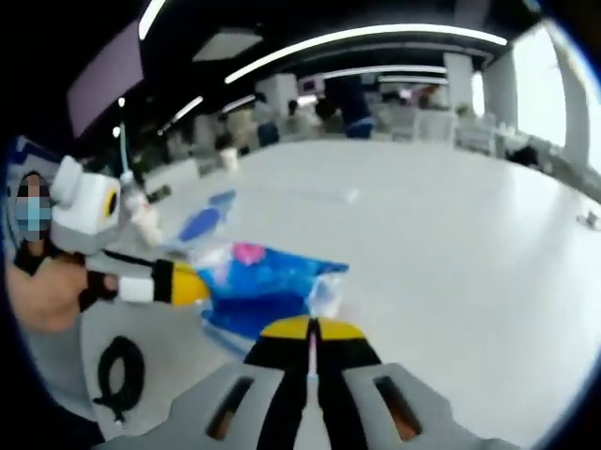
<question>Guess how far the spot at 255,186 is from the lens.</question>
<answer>52.6 cm</answer>
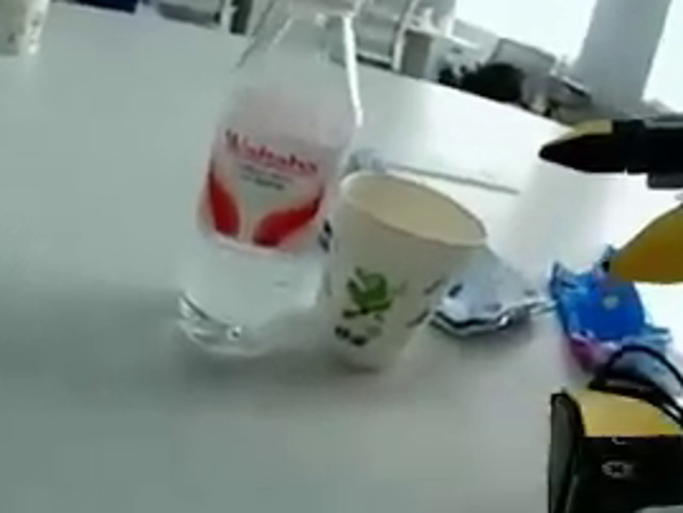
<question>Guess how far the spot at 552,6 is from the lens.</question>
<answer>328.5 cm</answer>
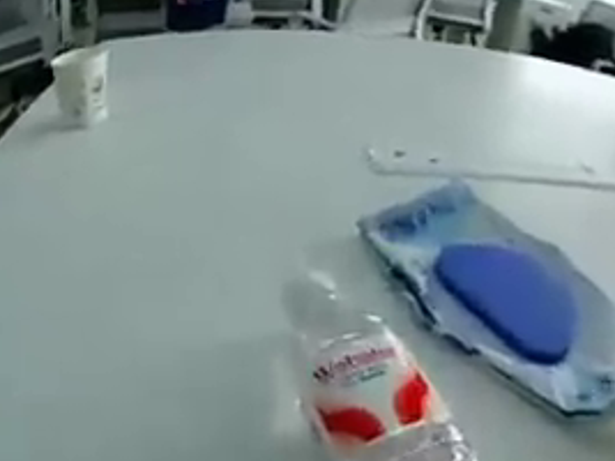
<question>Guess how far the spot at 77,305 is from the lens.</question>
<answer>29.6 cm</answer>
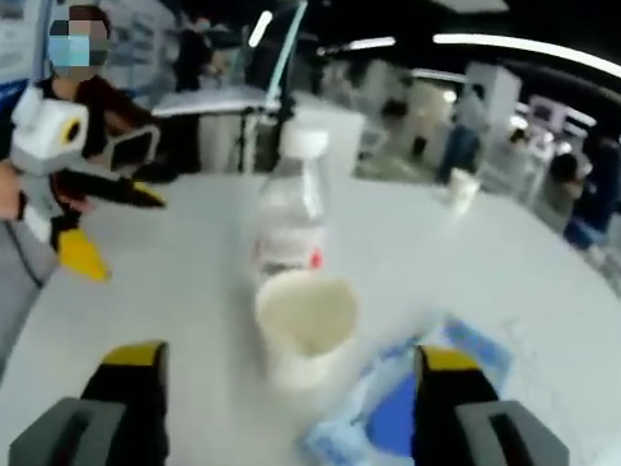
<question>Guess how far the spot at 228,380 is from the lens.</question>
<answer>18.8 cm</answer>
